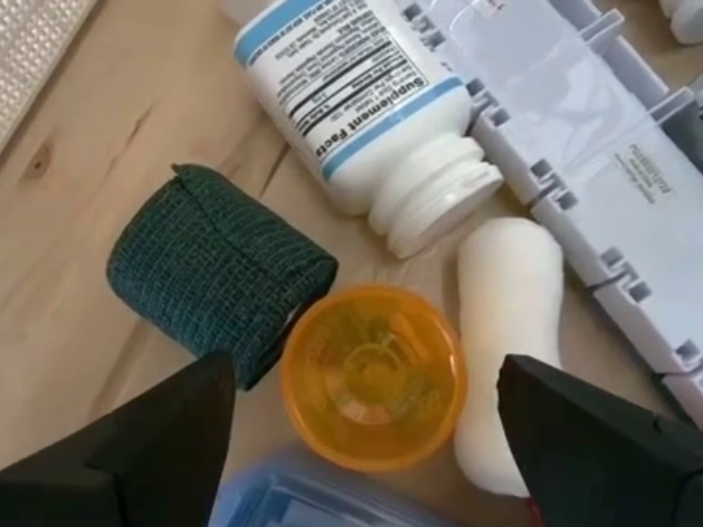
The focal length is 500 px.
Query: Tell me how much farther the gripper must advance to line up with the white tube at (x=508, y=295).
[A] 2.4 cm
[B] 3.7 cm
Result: B
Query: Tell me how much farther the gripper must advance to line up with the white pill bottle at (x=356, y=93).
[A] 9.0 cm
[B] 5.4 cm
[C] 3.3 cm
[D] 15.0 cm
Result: B
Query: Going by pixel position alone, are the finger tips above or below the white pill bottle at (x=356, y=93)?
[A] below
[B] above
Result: A
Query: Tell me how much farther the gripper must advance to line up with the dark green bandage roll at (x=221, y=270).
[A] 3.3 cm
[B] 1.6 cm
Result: A
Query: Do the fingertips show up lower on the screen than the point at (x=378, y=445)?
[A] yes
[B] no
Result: B
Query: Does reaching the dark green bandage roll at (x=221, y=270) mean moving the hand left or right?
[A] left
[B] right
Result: A
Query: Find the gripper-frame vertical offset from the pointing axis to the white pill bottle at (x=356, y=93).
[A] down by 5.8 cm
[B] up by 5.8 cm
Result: B
